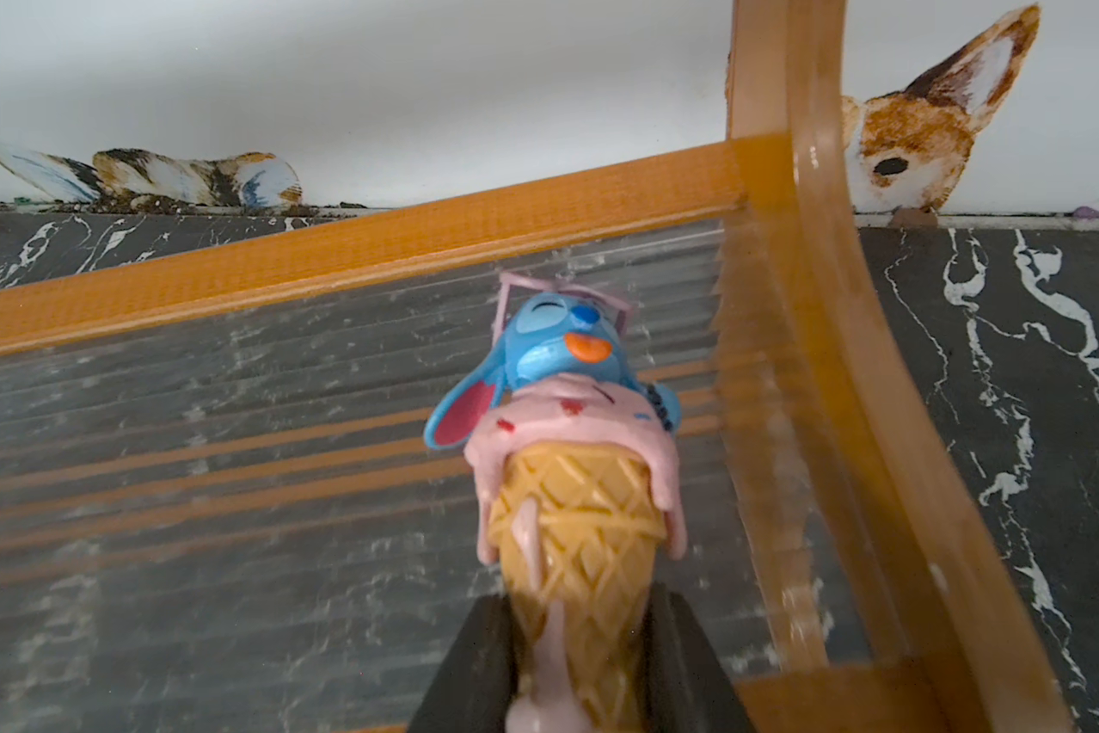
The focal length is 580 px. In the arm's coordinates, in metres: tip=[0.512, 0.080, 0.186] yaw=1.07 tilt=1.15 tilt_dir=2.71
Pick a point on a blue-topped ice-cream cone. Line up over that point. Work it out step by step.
Blue-topped ice-cream cone: at (576, 485)
Going straight down, the gripper lands at: (585, 622)
Error right in the picture: about 0.001 m
Error up in the picture: about 0.015 m
Picture right, in the arm's axes = (cos(yaw), sin(yaw)) = (cos(1.07), sin(1.07)) = (0.480, 0.877)
Picture up, in the arm's axes = (-sin(yaw), cos(yaw)) = (-0.877, 0.480)
Move = error right * picture right + error up * picture up = 0.001 * (0.480, 0.877) + 0.015 * (-0.877, 0.480) = (-0.013, 0.008) m
New position = tip + move = (0.512, 0.080) + (-0.013, 0.008) = (0.499, 0.088) m
Length of the move = sqrt((-0.013)^2 + 0.008^2) = 0.015 m
Lined up to begin with (within 0.02 m)? 0.015 < 0.02, so yes
